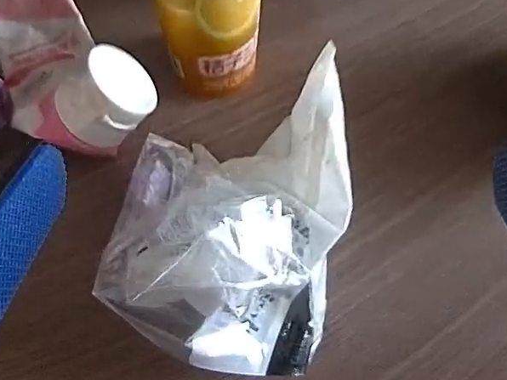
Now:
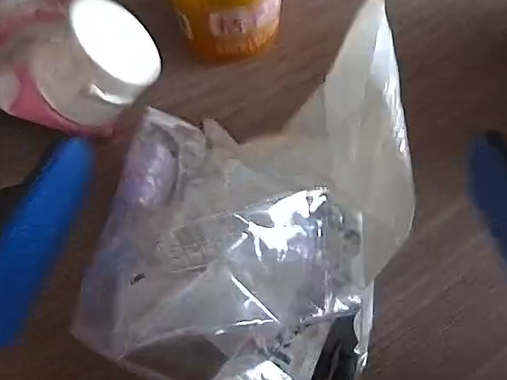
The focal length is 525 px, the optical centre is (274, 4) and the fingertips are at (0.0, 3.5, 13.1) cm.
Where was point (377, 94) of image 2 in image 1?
[323, 124]
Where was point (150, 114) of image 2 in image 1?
[150, 138]
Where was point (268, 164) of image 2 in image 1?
[242, 177]
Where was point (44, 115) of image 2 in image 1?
[65, 139]
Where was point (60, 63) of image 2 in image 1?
[78, 98]
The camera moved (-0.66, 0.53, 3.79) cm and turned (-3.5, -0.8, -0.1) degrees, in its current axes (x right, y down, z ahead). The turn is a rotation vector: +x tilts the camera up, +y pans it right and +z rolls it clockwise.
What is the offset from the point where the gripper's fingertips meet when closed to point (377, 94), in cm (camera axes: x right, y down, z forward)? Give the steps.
Match in image 1: (323, 124)
Lens distortion: small
With the camera's turn undone = (323, 124) rotated by (3.5, 0.8, 0.1) degrees = (330, 91)
Parallax in x = 330 - 377 = -47 px
Pixels from centre = 330 - 274 = 56 px
Depth = (focal length * move right - pixels from centre * move ahead) / parallax = (525 * (-0.66) - 56 * 3.79) / (-47) = (-346.5 - 212.24) / (-47) = -558.74 / (-47) = 11.9 cm
Right of the camera = (x - centre x) * depth / focal length = (377 - 274) * 11.9 / 525 = 2.3 cm
Down from the camera = (y - centre y) * depth / focal length = (94 - 4) * 11.9 / 525 = 2.0 cm
From the fingertips = (right, down, depth) - fingertips = (2.3, 2.0, 11.9) - (0.0, 3.5, 13.1) = (2.3, -1.5, -1.2) cm
Between the fingers? maybe
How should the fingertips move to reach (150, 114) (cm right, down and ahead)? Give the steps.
Match in image 1: (150, 138)
Lens distortion: too large to triangulate
Depth ≈ 12.5 cm
Right of the camera = (x - centre x) * depth / focal length = (150 - 274) * 12.5 / 525 = -3.0 cm
Down from the camera = (y - centre y) * depth / focal length = (114 - 4) * 12.5 / 525 = 2.6 cm
From the fingertips = (right, down, depth) - fingertips = (-3.0, 2.6, 12.5) - (0.0, 3.5, 13.1) = (-3.0, -0.9, -0.6) cm
Between the fingers? maybe
